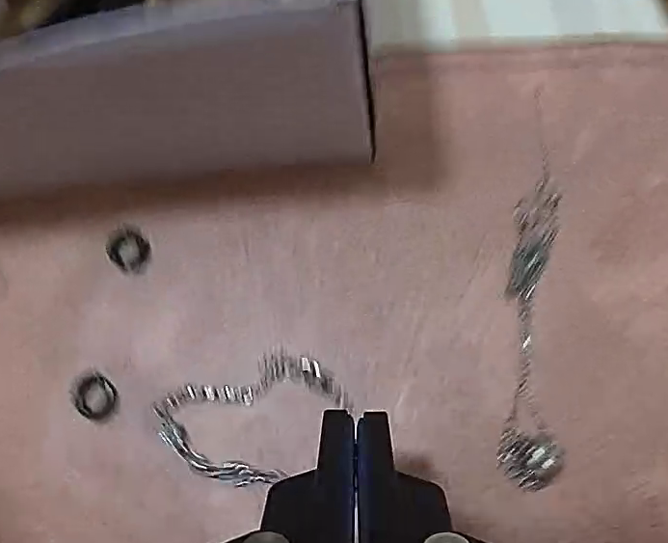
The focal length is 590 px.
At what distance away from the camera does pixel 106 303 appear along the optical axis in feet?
0.576

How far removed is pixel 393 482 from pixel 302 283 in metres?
0.084

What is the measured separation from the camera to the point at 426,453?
149 mm

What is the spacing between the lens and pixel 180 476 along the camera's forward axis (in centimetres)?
15.3

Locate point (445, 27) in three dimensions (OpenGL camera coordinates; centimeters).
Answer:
(4.0, 8.9, -20.2)

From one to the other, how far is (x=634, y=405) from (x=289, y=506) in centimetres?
10.6

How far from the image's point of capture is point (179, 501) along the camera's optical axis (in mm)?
151

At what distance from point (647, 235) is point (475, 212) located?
0.055m

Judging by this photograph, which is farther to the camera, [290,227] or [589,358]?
[290,227]

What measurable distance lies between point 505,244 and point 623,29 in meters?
0.107

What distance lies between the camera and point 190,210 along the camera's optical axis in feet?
0.604

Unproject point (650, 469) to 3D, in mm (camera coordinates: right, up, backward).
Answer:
(85, -54, -139)

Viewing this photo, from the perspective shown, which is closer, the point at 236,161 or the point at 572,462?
the point at 572,462

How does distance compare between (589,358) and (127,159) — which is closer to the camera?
(589,358)

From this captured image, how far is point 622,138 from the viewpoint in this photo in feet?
0.580

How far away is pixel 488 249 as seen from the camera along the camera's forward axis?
0.551 feet

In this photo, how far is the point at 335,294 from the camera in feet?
0.551
